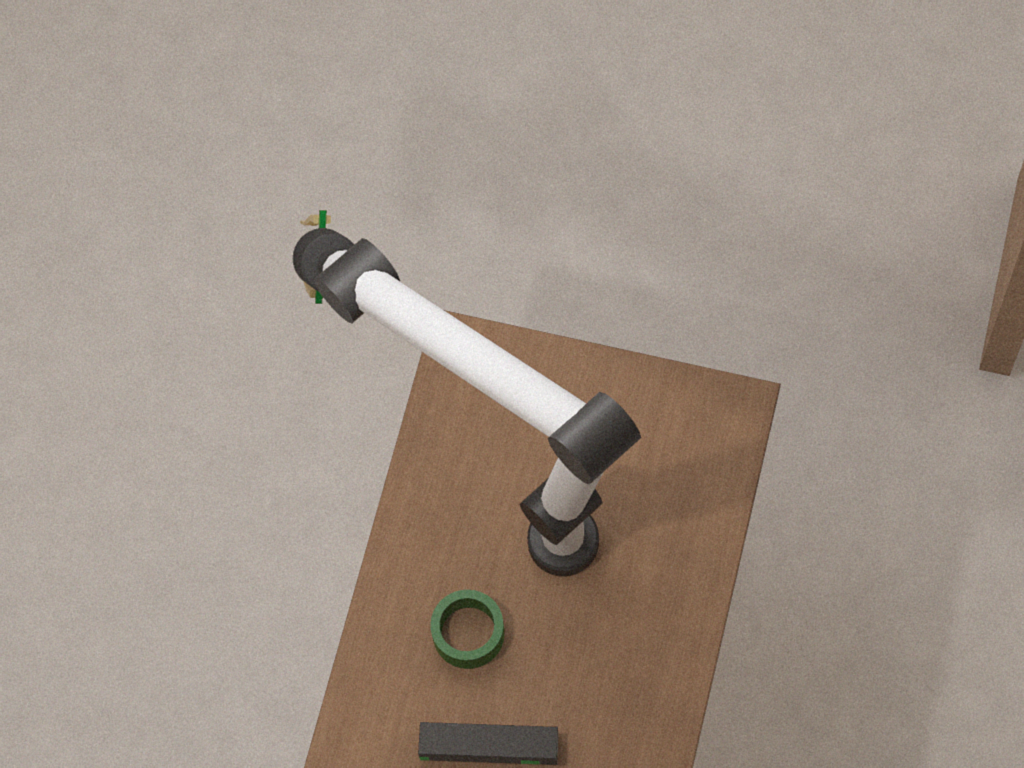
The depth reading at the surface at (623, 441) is 315cm.
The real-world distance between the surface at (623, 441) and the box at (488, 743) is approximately 62cm.
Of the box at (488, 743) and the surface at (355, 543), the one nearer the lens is the box at (488, 743).
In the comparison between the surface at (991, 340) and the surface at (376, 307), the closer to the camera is the surface at (376, 307).
